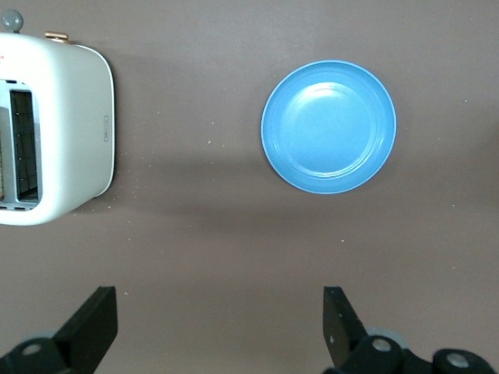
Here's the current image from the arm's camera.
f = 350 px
**Question:** Is the plate at (329,125) small enough across to fit a 40 centimetres opening?
**Answer:** yes

**Question:** How far does the camera sit from the plate at (329,125) in centimetres?
**Answer:** about 53.2 centimetres

